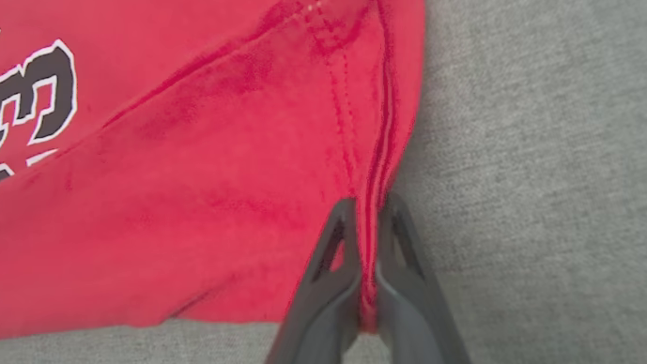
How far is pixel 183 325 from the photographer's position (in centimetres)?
14.2

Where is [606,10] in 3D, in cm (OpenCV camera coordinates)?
(6.0, -3.6, 9.0)

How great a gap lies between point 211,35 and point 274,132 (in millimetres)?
43

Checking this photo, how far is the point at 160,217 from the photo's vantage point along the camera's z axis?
0.145m

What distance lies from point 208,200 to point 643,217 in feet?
0.347

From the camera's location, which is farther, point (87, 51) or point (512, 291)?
point (87, 51)

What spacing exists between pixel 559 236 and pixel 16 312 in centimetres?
18.2

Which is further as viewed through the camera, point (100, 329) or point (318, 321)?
point (100, 329)

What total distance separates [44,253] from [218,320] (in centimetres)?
8.3

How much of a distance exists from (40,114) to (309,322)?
0.554 ft

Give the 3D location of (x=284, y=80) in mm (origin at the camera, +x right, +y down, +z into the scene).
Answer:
(-10, -27, 122)

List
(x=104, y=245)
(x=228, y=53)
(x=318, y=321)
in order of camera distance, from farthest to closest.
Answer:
(x=104, y=245)
(x=228, y=53)
(x=318, y=321)

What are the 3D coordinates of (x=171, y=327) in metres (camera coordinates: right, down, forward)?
(-0.044, 0.043, 0.145)

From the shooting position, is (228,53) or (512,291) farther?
(228,53)

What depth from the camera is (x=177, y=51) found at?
14.9 centimetres

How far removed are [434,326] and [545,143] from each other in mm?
52

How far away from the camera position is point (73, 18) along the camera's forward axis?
183 millimetres

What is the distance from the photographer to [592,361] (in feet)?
0.290

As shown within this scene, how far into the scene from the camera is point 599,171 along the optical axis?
0.090 meters

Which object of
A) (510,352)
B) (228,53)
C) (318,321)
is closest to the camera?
(318,321)

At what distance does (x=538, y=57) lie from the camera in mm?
98

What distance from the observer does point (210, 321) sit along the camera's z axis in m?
0.135

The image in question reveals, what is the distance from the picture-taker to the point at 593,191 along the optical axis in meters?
0.090
